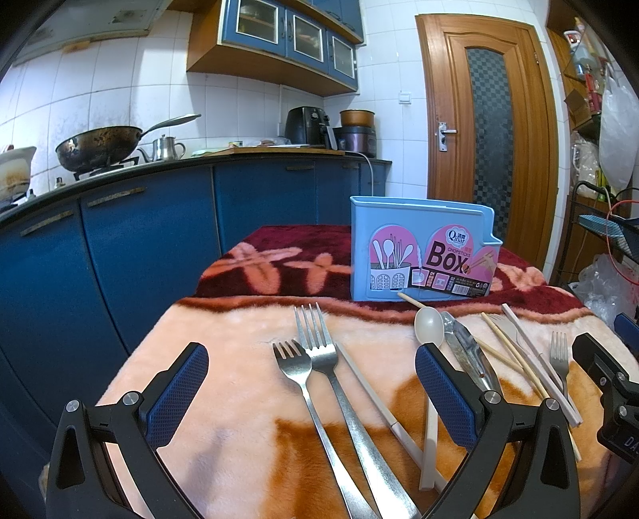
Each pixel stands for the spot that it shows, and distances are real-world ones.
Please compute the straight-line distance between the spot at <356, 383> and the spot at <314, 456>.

6.4 cm.

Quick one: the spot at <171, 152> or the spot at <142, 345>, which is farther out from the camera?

The spot at <171, 152>.

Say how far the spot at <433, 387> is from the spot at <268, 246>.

38.2 cm.

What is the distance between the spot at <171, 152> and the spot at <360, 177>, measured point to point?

94.4 cm.

